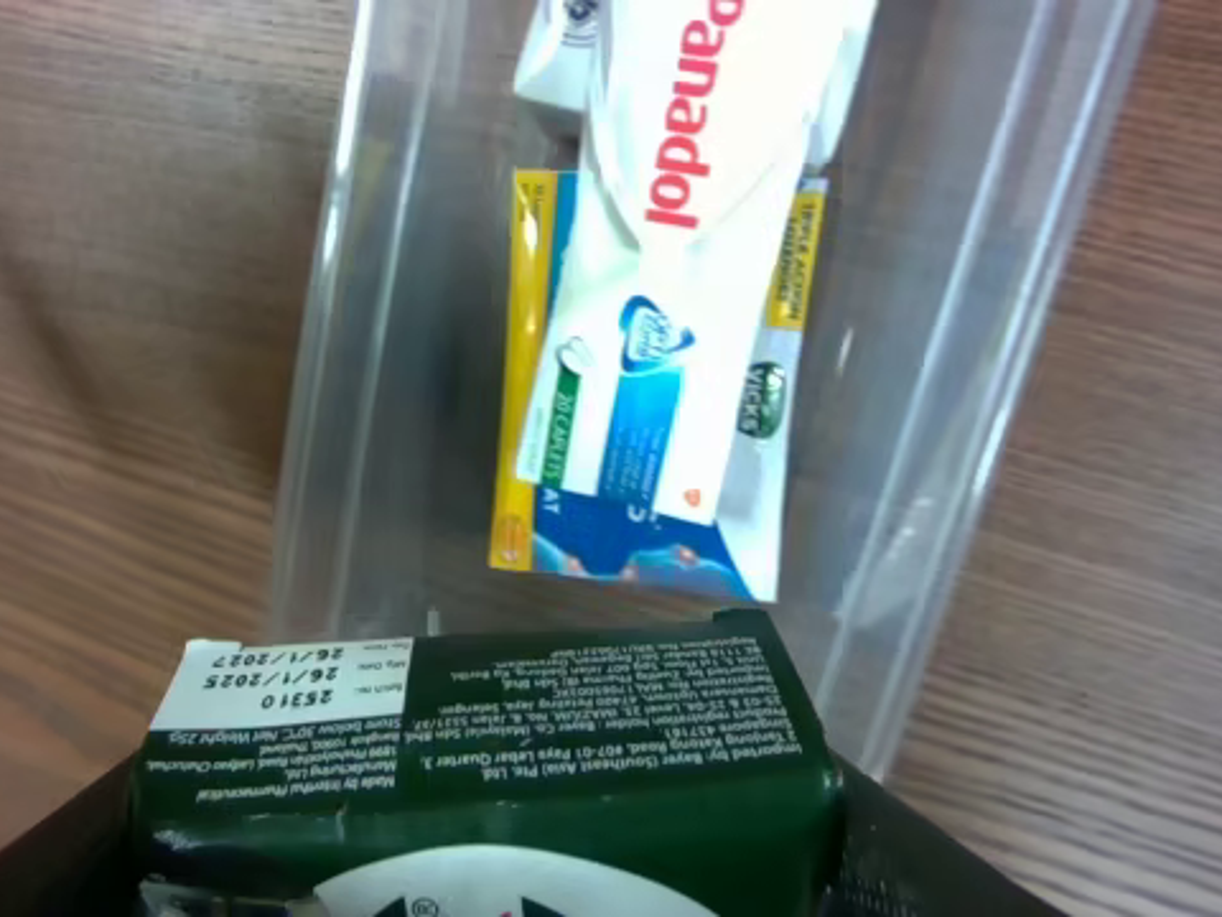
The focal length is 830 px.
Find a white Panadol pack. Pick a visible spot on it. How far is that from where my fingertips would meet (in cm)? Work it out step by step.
Where the fingertips would meet: pixel (507, 759), depth ≈ 9.5 cm
White Panadol pack: pixel (711, 67), depth ≈ 17.7 cm
Ahead = object depth - fingertip depth = 17.7 - 9.5 = 8.2 cm
Right of the fingertips ≈ 4.4 cm
Down from the fingertips ≈ -11.8 cm
Straight-line distance = √(ahead² + right² + down²) = √(8.2² + 4.4² + (-11.8)²) = 15.0 cm
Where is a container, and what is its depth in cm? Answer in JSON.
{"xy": [994, 77], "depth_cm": 22.3}
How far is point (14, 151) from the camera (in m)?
0.287
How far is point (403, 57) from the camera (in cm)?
25.4
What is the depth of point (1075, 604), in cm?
24.1
